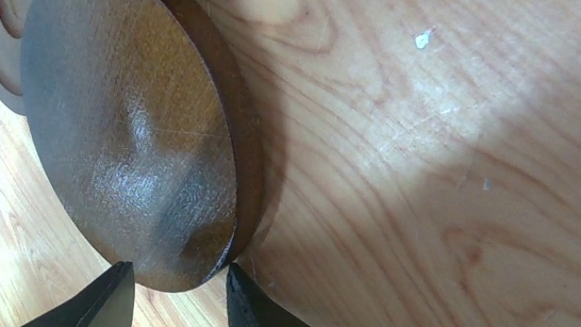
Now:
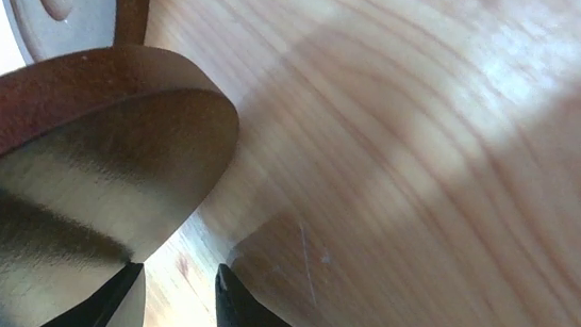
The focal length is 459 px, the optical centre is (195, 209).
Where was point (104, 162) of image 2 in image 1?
moved
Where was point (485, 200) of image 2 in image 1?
[383, 240]
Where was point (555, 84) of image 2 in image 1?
[421, 162]
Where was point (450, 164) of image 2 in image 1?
[359, 213]
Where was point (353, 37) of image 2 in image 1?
[291, 117]
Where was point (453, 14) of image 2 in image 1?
[357, 108]
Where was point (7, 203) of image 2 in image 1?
moved
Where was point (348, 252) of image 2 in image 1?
[289, 279]
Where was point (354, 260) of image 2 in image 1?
[294, 285]
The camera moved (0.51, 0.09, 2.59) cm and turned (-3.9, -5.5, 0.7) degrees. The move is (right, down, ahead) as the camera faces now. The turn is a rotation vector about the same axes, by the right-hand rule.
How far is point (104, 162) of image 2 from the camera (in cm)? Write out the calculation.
In image 1: it moved, so can't triangulate
Depth ≈ 8.6 cm
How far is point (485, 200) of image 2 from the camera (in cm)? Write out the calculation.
In image 1: (383, 240)
Lens distortion: small
Corrected for the turn = (383, 240) rotated by (3.9, 5.5, -0.7) degrees = (436, 207)
Shift in x = 436 − 485 = -49 px
Pixels from centre = 436 − 195 = 241 px
Depth = (focal length × move right − pixels from centre × move ahead) / shift = (459 × 0.51 − 241 × 2.59) / (-49) = (234.09 − 624.19) / (-49) = -390.1 / (-49) = 8.0 cm
